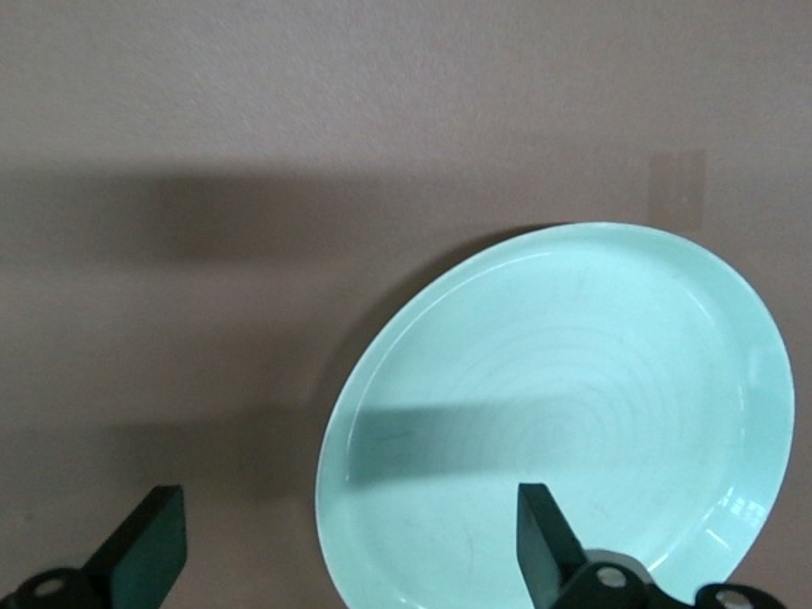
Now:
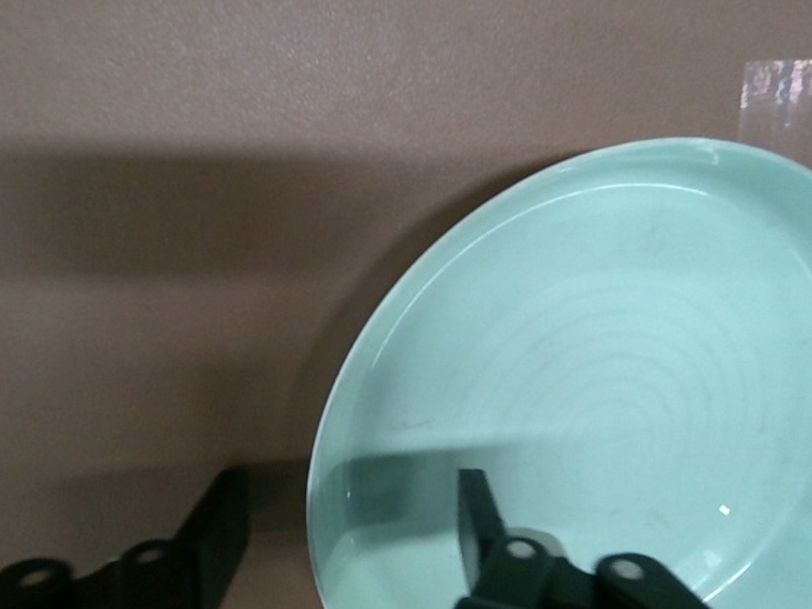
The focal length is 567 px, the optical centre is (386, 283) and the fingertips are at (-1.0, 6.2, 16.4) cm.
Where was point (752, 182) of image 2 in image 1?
[655, 246]
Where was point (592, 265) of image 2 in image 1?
[534, 312]
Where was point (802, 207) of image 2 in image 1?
[693, 265]
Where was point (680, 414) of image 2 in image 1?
[611, 426]
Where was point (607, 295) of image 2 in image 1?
[546, 333]
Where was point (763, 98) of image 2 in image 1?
[664, 181]
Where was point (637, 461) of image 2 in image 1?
[579, 462]
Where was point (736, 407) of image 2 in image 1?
[658, 419]
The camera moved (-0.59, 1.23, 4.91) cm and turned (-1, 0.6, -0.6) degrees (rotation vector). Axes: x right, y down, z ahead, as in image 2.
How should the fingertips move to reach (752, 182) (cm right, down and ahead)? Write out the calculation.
Match in image 1: (655, 246)
Lens distortion: small
Without the rotation = (655, 246) rotated by (1, -0.6, 0.6) degrees = (649, 239)
Shift in x = 649 - 752 = -103 px
Pixels from centre = 649 - 386 = 263 px
Depth = (focal length × move right - pixels from centre × move ahead) / shift = (567 × (-0.59) - 263 × 4.91) / (-103) = (-334.53 - 1291.33) / (-103) = -1625.86 / (-103) = 15.8 cm
Right of the camera ≈ 10.4 cm
Down from the camera ≈ -2.8 cm
Offset = (right, down, depth) - fingertips = (10.4, -2.8, 15.8) - (-1.0, 6.2, 16.4) = (11.4, -9.0, -0.6) cm
Is that point where the fingertips would close? no
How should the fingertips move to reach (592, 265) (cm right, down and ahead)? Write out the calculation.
Match in image 1: (534, 312)
Lens distortion: small
Without the rotation = (534, 312) rotated by (1, -0.6, 0.6) degrees = (527, 304)
Shift in x = 527 - 592 = -65 px
Pixels from centre = 527 - 386 = 141 px
Depth = (focal length × move right - pixels from centre × move ahead) / shift = (567 × (-0.59) - 141 × 4.91) / (-65) = (-334.53 - 692.31) / (-65) = -1026.84 / (-65) = 15.8 cm
Right of the camera = (x - centre x) × depth / focal length = (592 - 386) × 15.8 / 567 = 5.7 cm
Down from the camera = (y - centre y) × depth / focal length = (265 - 283) × 15.8 / 567 = -0.5 cm
Offset = (right, down, depth) - fingertips = (5.7, -0.5, 15.8) - (-1.0, 6.2, 16.4) = (6.7, -6.7, -0.6) cm
Is that point where the fingertips would close? no
